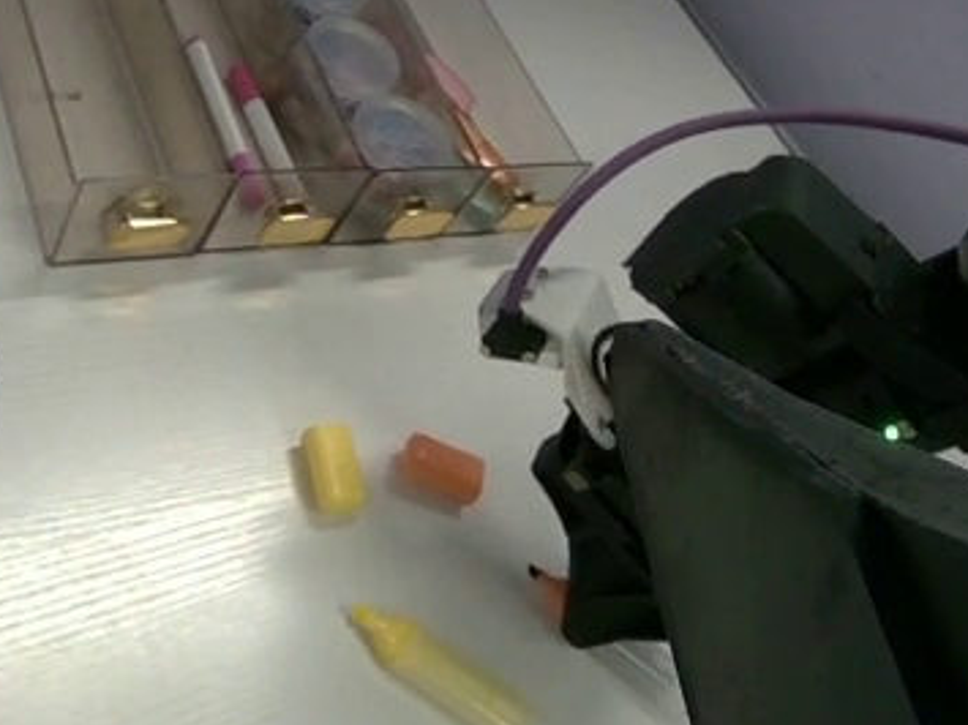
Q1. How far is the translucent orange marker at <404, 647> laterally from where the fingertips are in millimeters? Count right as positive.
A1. 35

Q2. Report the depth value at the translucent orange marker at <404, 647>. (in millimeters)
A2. 451

